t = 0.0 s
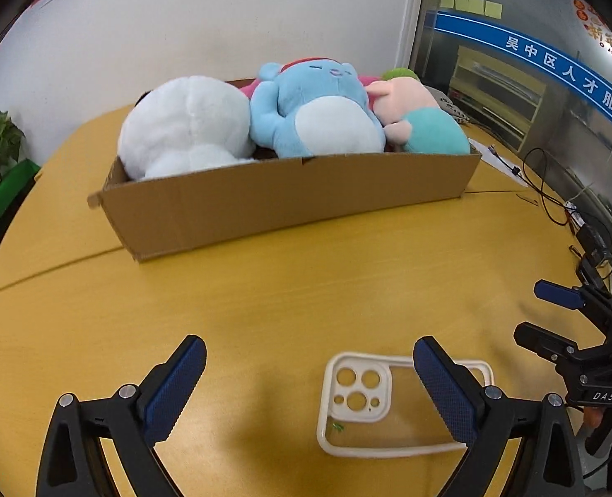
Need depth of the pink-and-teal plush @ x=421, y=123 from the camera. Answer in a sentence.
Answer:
It's roughly 274 millimeters from the lens.
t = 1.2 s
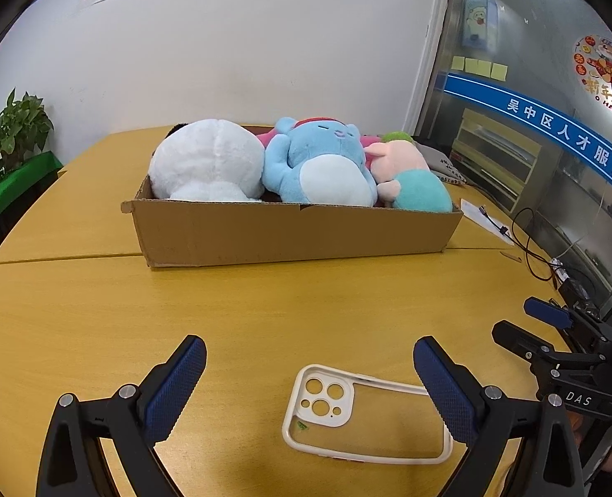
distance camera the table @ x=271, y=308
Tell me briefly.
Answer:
Around 251 millimeters.
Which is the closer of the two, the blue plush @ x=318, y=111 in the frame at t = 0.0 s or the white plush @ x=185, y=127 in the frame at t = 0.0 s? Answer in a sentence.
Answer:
The white plush is nearer the lens.
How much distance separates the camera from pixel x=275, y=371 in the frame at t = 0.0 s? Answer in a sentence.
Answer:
Pixel x=275, y=371 in the frame at t = 0.0 s sits about 167 millimeters away.
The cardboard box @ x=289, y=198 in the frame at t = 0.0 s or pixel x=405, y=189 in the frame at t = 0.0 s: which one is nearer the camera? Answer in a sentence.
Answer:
The cardboard box @ x=289, y=198 in the frame at t = 0.0 s is closest.
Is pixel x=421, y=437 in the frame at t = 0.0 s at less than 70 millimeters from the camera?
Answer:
No
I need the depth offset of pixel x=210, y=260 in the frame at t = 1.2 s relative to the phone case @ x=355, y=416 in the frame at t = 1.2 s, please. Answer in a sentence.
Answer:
Pixel x=210, y=260 in the frame at t = 1.2 s is 97 millimeters farther back.
